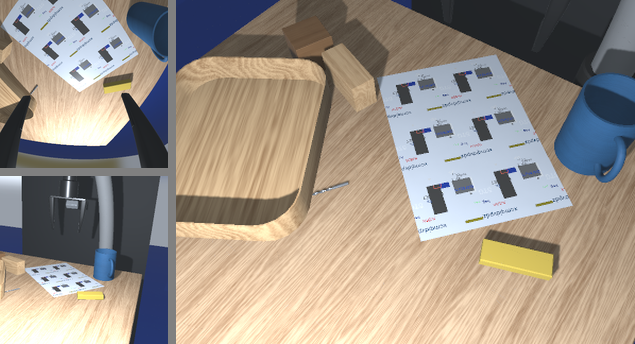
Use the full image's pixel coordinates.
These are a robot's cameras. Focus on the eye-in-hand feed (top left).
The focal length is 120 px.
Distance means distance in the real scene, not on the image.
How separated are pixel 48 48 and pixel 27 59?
0.070 m

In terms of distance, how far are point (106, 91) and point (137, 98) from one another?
0.492 feet

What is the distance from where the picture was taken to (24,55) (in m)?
0.280

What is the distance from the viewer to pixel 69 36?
25.7cm

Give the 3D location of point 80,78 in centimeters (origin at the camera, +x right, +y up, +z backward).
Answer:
(-1.0, 1.5, -34.0)

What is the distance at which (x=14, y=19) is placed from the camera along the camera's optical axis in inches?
8.46

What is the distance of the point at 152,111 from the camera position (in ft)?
6.409

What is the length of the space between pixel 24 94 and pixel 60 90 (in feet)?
0.390

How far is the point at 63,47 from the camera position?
275 millimetres

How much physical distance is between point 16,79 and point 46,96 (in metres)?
0.112

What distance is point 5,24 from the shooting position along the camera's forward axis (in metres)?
0.218

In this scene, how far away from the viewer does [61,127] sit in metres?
0.522

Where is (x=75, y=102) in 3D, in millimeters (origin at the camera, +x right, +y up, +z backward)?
(-28, -62, -407)

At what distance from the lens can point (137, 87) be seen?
0.378 m

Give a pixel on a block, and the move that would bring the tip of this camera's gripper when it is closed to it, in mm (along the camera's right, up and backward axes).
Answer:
(117, 86), offset (106, 6, -228)

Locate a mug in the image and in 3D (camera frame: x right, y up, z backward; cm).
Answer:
[165,29], at (18.3, 11.9, -20.4)
